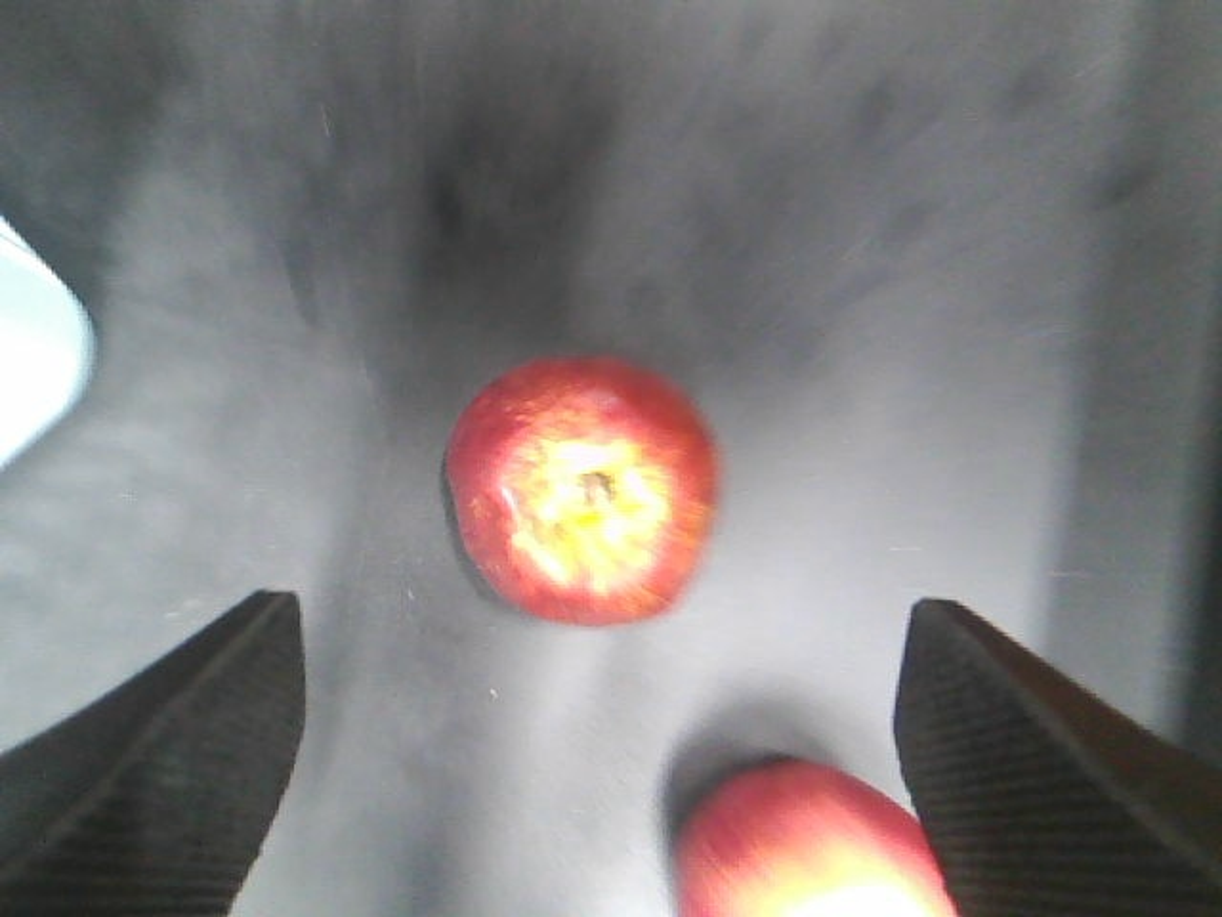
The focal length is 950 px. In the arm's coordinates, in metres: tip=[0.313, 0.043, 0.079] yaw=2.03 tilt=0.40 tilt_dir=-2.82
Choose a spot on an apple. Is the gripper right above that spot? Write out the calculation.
Apple: pixel (583, 490)
Going straight down, the gripper lands at: (583, 566)
Error right in the image ~ 0.000 m
Error up in the image ~ 0.018 m
Image right, in the arm's axes = (cos(yaw), sin(yaw)) = (cos(2.03), sin(2.03)) = (-0.443, 0.896)
Image up, in the arm's axes = (-sin(yaw), cos(yaw)) = (-0.896, -0.443)
Move = error right * image right + error up * image up = 0.000 * (-0.443, 0.896) + 0.018 * (-0.896, -0.443) = (-0.016, -0.008) m
New position = tip + move = (0.313, 0.043) + (-0.016, -0.008) = (0.297, 0.035) m
Distance to move = sqrt((-0.016)**2 + (-0.008)**2) = 0.018 m
Lined up (within 0.02 m)? 0.018 < 0.02, so yes
